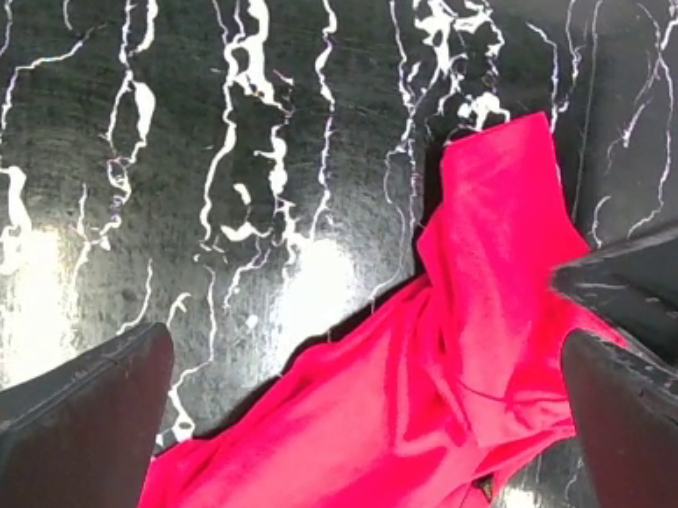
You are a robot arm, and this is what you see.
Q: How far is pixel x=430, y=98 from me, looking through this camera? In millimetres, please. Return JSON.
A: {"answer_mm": 373}
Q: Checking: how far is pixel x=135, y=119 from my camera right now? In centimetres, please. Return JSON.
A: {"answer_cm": 34.7}
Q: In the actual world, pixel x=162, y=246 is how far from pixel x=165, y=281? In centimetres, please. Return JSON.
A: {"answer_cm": 1.8}
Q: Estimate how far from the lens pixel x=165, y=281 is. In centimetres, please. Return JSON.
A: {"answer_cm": 35.7}
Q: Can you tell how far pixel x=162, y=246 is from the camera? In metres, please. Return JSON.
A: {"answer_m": 0.355}
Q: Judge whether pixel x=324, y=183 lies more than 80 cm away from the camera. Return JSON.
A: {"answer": false}
